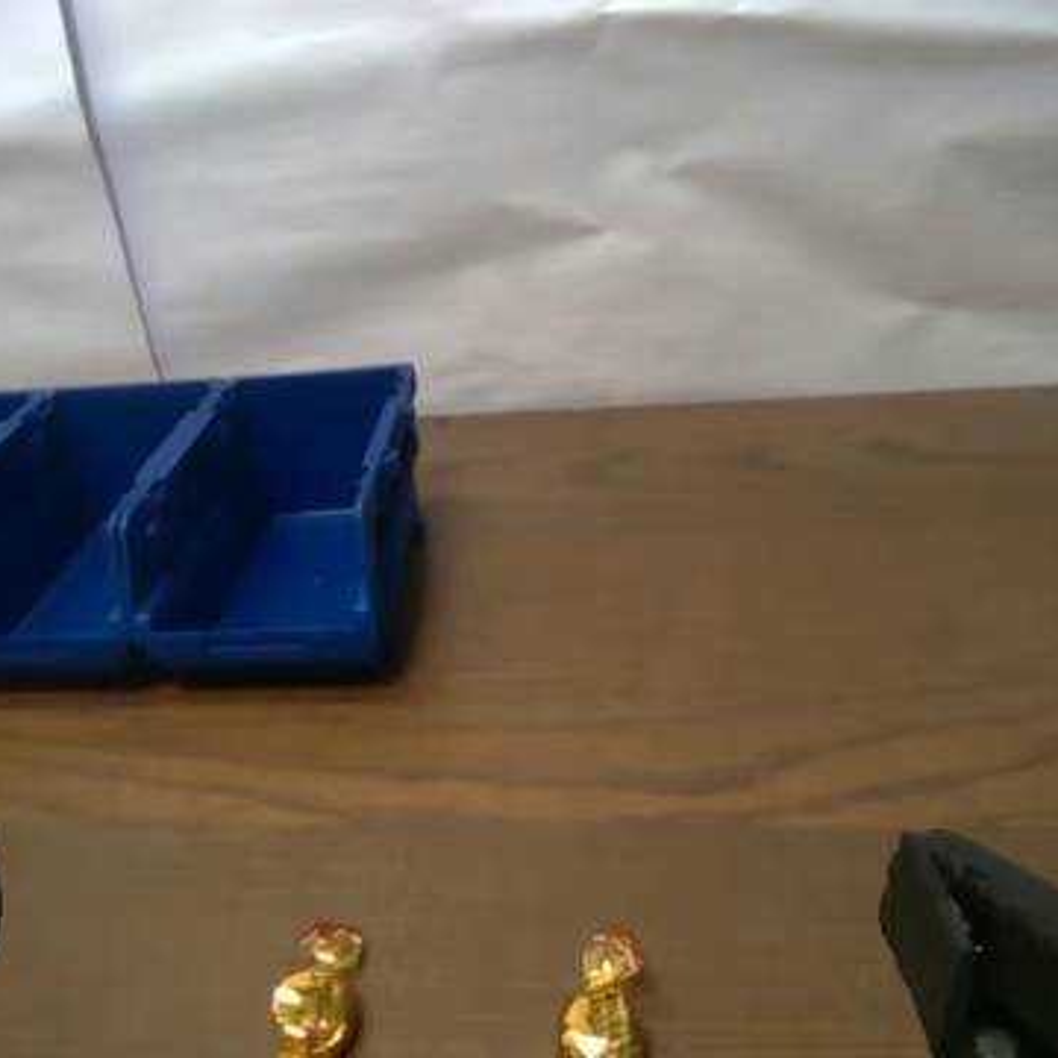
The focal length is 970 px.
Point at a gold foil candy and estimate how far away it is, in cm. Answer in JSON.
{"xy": [315, 997], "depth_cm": 26.2}
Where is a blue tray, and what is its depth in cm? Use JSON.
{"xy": [251, 498], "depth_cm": 49.2}
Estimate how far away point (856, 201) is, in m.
0.521
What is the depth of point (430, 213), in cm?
54.9
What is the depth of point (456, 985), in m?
0.272
